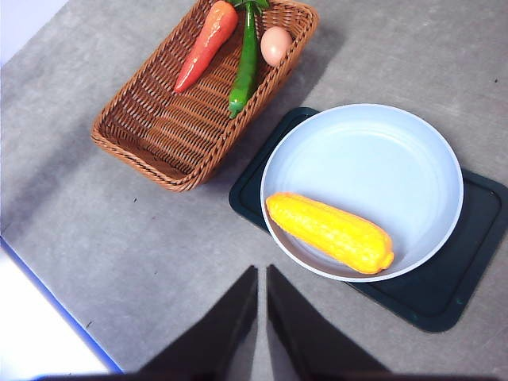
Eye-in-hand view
Q: With only leftward moves allowed in the camera's view, which of the orange-yellow corn or the green pepper seen at [244, 67] should be moved to close the gap between them?
A: the orange-yellow corn
Q: Would a small pan to the right move the black tray seen at [444, 298] closer to the edge of the picture?
A: no
